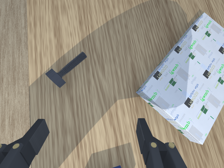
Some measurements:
**Question:** Estimate the camera's range to pixel (173,1).
Options: 44.4 centimeters | 26.8 centimeters
**Answer:** 26.8 centimeters

**Question:** Find the distance between the box at (190,80) and the camera.
Options: 41.6 centimeters | 19.8 centimeters
**Answer:** 19.8 centimeters

**Question:** Figure out the depth difference between pixel (9,34) and the closer pixel (63,30)
Options: 83.7 centimeters | 144.6 centimeters
**Answer:** 83.7 centimeters

